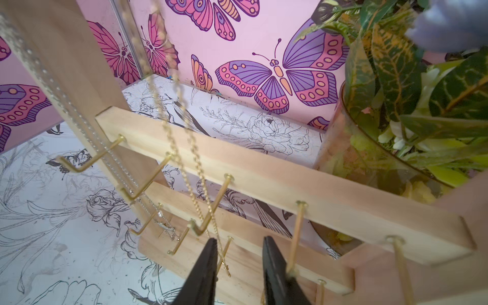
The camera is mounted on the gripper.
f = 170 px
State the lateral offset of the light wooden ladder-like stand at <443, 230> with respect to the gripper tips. right by 7.8 centimeters
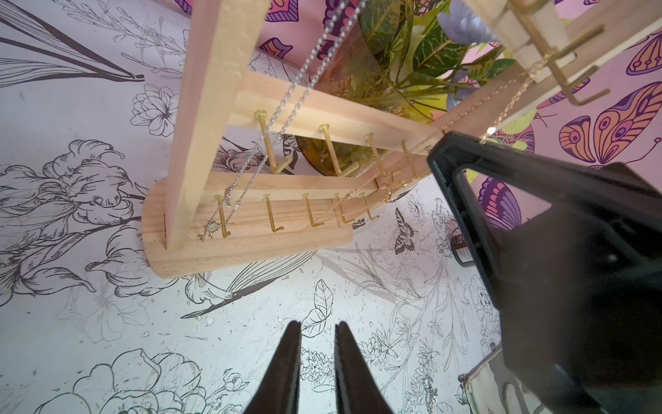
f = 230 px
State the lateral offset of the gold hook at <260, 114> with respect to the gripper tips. left by 2.9 centimeters
